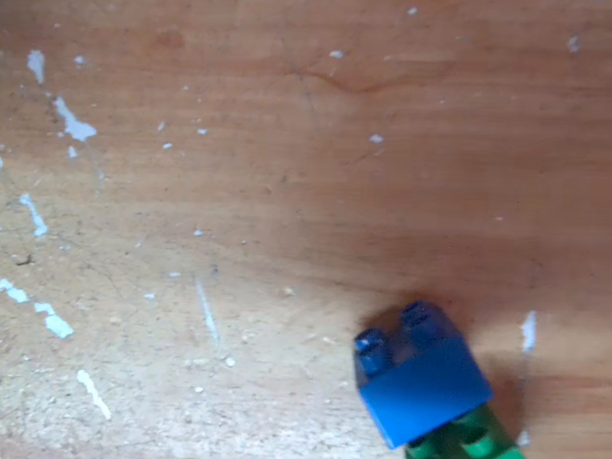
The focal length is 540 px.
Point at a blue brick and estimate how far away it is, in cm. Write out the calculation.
Position in the image: (424, 383)
Edge pixels: (364, 399), (466, 344)
Size in the image = sqrt((466 - 364)^2 + (399 - 344)^2) = 116 px
Real size ≈ 3.1 cm
Distance from the camera = focal length * real size / size in the image = 540 * 3.1 / 116 = 14.4 cm
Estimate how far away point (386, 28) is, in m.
0.166
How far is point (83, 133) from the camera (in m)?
0.182
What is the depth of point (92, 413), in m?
0.196
